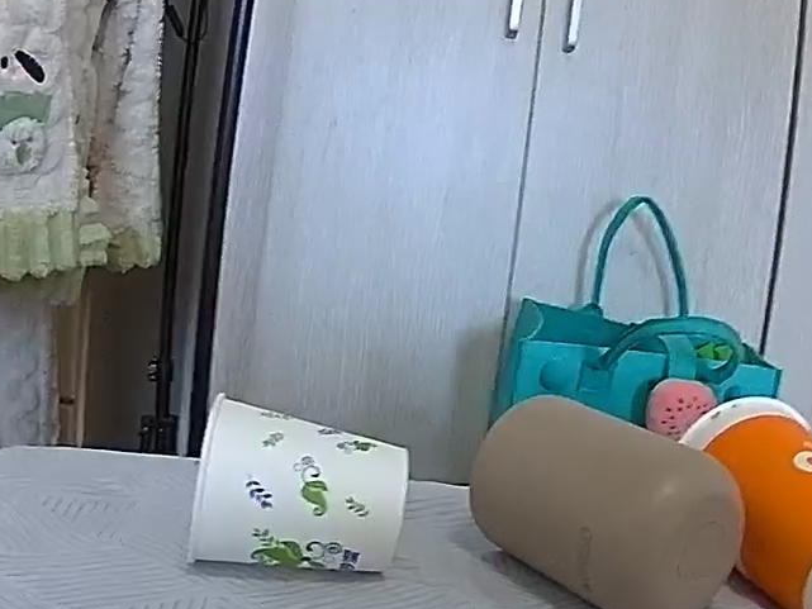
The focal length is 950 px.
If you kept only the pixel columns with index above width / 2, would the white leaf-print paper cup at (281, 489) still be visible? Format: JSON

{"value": "no"}

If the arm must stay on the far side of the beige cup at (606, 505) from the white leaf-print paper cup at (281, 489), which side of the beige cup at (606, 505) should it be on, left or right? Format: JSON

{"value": "right"}

